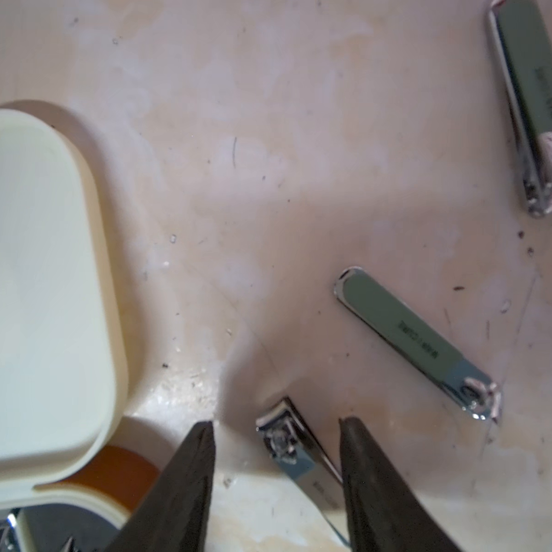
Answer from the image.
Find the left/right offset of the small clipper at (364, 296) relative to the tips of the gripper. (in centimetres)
Best guess: 2.8 cm right.

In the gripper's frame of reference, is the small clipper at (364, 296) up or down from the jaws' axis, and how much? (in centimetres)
The gripper should go 3.9 cm up.

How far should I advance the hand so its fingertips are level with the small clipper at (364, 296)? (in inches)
0.8 in more.

